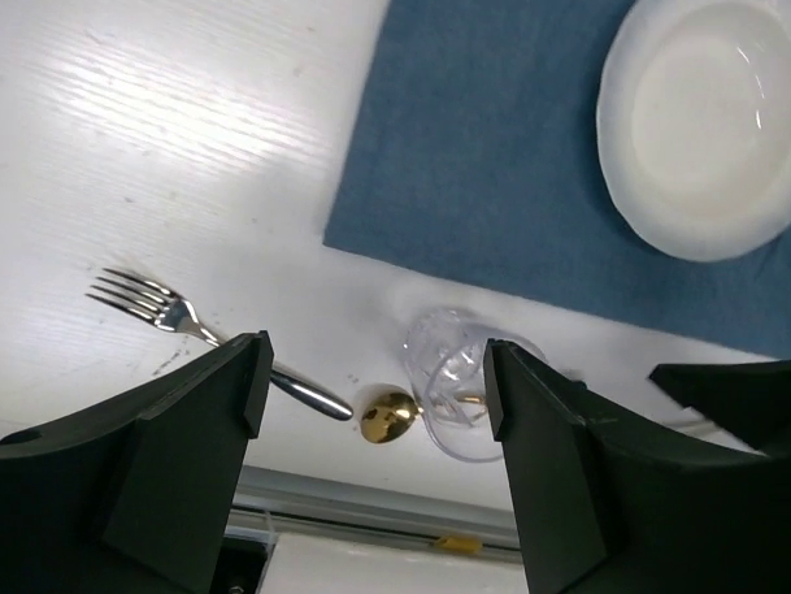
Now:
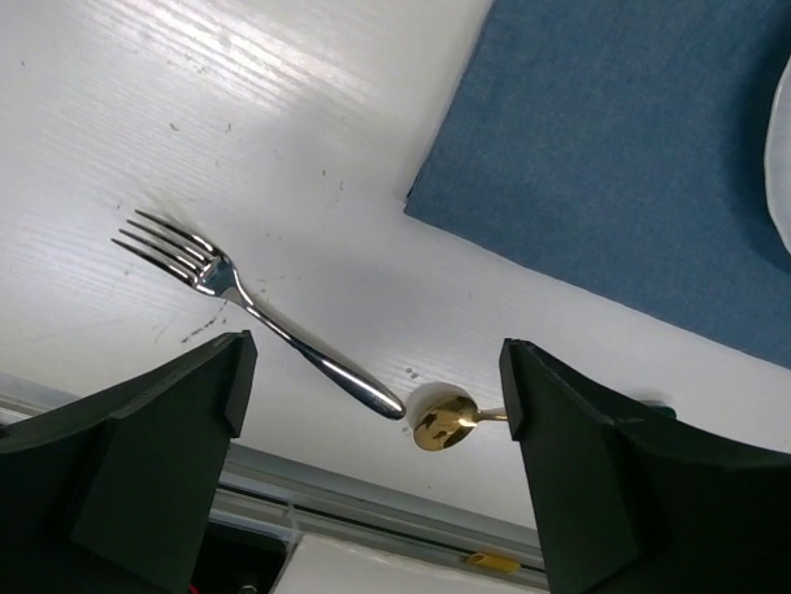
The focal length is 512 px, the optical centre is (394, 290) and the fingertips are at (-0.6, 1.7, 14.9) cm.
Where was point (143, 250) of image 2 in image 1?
[113, 300]
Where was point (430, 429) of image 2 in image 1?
[374, 424]
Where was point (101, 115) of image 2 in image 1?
[68, 197]
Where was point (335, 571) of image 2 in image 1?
[313, 566]
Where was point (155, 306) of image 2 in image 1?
[127, 346]
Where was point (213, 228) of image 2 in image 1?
[169, 276]
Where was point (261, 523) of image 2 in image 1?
[241, 528]
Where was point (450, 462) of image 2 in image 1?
[397, 451]
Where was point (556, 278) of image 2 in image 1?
[459, 282]
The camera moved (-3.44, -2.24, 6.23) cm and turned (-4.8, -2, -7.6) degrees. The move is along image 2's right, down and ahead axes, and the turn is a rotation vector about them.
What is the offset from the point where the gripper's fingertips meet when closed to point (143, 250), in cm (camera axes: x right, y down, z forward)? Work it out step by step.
Match in image 1: (113, 300)
Lens distortion: small
With the camera's turn undone = (113, 300) rotated by (4.8, 2, 7.6) degrees = (138, 222)
Parallax in y = 222 - 250 = -28 px
Pixels from centre = 222 - 290 = -68 px
Depth = (focal length · move down - pixels from centre · move ahead) / parallax = (512 · (-2.24) - (-68) · 6.23) / (-28) = (-1146.88 - (-423.64)) / (-28) = -723.24 / (-28) = 25.8 cm
Right of the camera = (x - centre x) · depth / focal length = (143 - 394) · 25.8 / 512 = -12.6 cm
Down from the camera = (y - centre y) · depth / focal length = (250 - 290) · 25.8 / 512 = -2.0 cm
Offset = (right, down, depth) - fingertips = (-12.6, -2.0, 25.8) - (-0.6, 1.7, 14.9) = (-12.0, -3.7, 10.9) cm
If I closed now, would that point be between the fingertips? no
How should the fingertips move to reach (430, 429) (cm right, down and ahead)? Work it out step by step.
Match in image 1: (374, 424)
Lens distortion: small
With the camera's turn undone = (374, 424) rotated by (4.8, 2, 7.6) degrees = (378, 376)
Parallax in y = 376 - 429 = -53 px
Pixels from centre = 376 - 290 = 86 px
Depth = (focal length · move down - pixels from centre · move ahead) / parallax = (512 · (-2.24) - 86 · 6.23) / (-53) = (-1146.88 - 535.78) / (-53) = -1682.66 / (-53) = 31.7 cm
Right of the camera = (x - centre x) · depth / focal length = (430 - 394) · 31.7 / 512 = 2.2 cm
Down from the camera = (y - centre y) · depth / focal length = (429 - 290) · 31.7 / 512 = 8.6 cm
Offset = (right, down, depth) - fingertips = (2.2, 8.6, 31.7) - (-0.6, 1.7, 14.9) = (2.8, 6.9, 16.8) cm
If I closed now, would that point be between the fingertips? no
